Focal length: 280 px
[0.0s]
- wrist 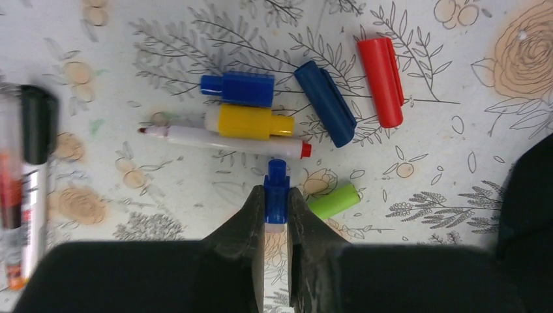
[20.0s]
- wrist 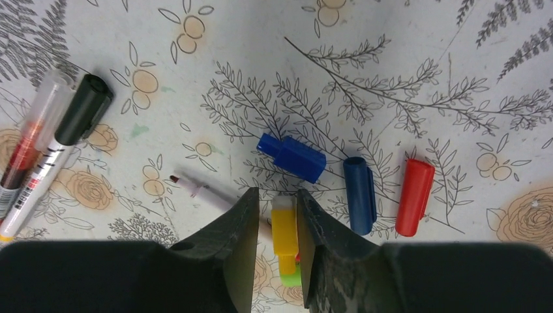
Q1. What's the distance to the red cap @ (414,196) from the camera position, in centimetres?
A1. Roughly 13.7 cm from the viewpoint.

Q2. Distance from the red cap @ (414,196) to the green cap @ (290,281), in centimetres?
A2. Around 8.7 cm, point to point.

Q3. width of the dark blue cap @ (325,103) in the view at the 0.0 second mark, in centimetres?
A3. Best guess: 1.5 cm.

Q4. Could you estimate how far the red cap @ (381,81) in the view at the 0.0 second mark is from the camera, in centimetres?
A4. About 12.3 cm.

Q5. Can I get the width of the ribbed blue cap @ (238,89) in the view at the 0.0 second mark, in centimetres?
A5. Around 1.4 cm across.

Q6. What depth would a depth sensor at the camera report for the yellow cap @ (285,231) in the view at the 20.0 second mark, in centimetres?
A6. Depth: 14.3 cm.

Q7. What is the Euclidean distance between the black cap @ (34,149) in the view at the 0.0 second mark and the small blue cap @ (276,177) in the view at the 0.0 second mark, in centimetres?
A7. They're about 12.5 cm apart.

